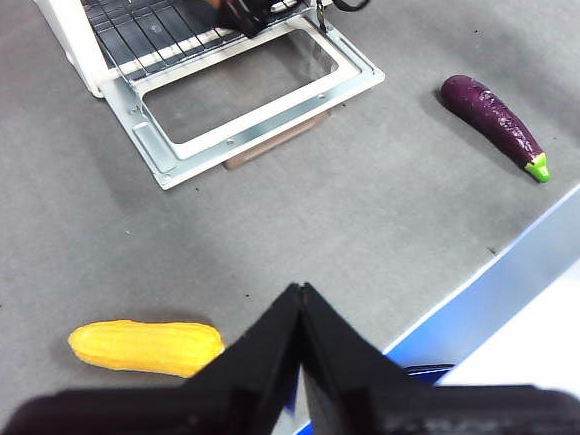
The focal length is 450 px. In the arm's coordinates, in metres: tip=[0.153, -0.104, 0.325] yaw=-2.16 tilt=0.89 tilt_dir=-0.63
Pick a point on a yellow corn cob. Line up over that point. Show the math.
Yellow corn cob: at (170, 348)
Spot straight below the gripper: (284, 425)
Error right in the image ≈ -0.099 m
Error up in the image ≈ 0.056 m
Image right, in the arm's axes = (cos(yaw), sin(yaw)) = (cos(-2.16), sin(-2.16)) = (-0.556, -0.831)
Image up, in the arm's axes = (-sin(yaw), cos(yaw)) = (0.831, -0.556)
Move = error right × image right + error up × image up = -0.099 × (-0.556, -0.831) + 0.056 × (0.831, -0.556) = (0.102, 0.051) m
New position = tip + move = (0.153, -0.104) + (0.102, 0.051) = (0.255, -0.053) m
Distance to move = √(0.102² + 0.051²) = 0.114 m
Lined up before the move (within 0.02 m)? 0.114 ≥ 0.02, so no
